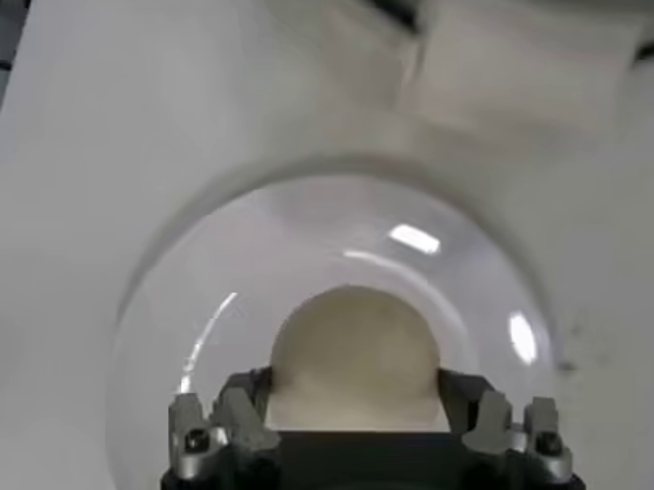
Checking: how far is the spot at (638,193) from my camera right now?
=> About 41.9 cm from the camera.
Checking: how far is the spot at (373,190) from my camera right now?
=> About 37.3 cm from the camera.
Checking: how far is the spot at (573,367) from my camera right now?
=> About 41.2 cm from the camera.
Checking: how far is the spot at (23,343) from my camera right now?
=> About 36.2 cm from the camera.
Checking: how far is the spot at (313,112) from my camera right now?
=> About 39.0 cm from the camera.
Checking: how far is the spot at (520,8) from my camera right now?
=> About 19.9 cm from the camera.
